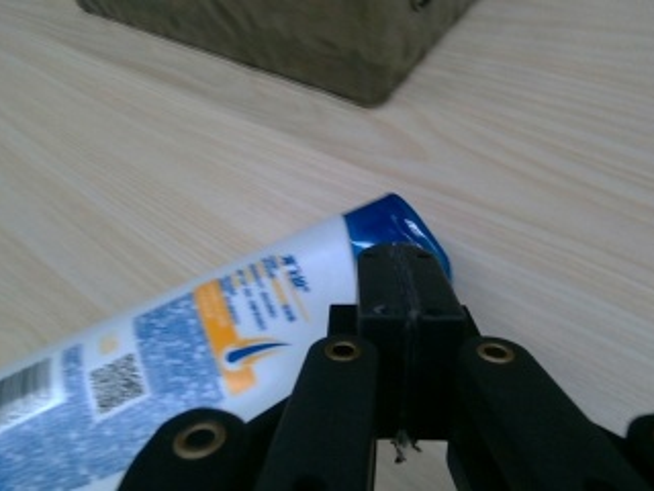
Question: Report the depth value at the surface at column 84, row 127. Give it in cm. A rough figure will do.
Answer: 25 cm

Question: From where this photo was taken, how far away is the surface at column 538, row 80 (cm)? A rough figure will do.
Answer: 21 cm

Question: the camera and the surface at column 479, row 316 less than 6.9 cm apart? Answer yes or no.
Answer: no

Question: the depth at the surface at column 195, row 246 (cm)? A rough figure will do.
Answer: 19 cm

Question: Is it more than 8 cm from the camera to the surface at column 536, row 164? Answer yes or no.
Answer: yes

